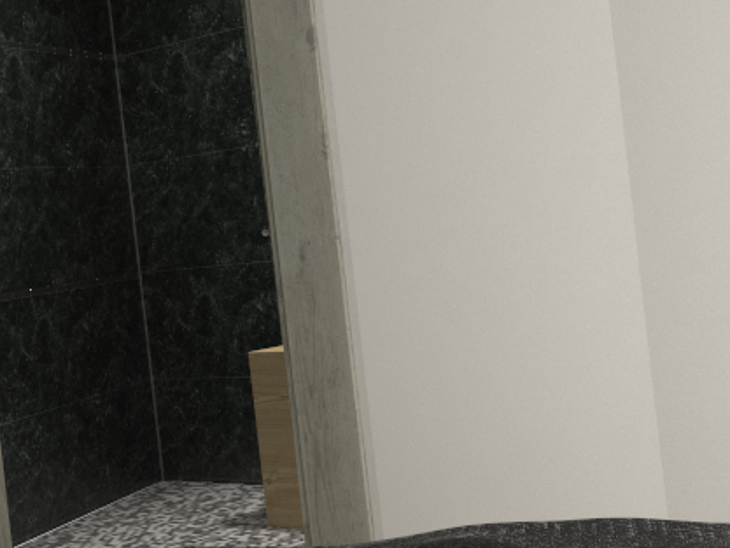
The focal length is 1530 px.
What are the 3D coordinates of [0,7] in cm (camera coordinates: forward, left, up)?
(700, 163, 120)

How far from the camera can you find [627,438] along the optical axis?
3767mm

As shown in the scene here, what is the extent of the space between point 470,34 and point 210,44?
3.77m

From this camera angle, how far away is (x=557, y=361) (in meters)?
3.81

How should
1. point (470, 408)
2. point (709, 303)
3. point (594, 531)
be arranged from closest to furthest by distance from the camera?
point (594, 531)
point (709, 303)
point (470, 408)

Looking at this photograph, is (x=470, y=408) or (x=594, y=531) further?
(x=470, y=408)

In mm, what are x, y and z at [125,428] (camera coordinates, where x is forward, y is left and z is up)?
(7735, 1172, -754)

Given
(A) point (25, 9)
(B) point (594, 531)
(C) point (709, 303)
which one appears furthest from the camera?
(A) point (25, 9)

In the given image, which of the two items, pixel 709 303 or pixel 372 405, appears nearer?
pixel 709 303

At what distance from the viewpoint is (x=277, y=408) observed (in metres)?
6.36

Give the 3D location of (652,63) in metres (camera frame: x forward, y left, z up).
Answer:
(3.66, -0.70, 0.51)

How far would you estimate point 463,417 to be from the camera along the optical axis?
390cm

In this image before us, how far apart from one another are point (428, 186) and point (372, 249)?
8.7 inches

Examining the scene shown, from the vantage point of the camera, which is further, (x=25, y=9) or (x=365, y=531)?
(x=25, y=9)

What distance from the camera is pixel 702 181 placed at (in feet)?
11.9

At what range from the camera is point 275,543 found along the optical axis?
612 centimetres

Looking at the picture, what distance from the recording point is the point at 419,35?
3864mm

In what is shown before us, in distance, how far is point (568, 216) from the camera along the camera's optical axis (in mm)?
3774

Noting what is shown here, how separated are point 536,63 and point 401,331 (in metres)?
0.77

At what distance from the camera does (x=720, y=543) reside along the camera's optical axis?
192cm

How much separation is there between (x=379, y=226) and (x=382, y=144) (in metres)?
0.21

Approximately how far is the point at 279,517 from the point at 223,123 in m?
2.02

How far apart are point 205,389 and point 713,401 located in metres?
4.38
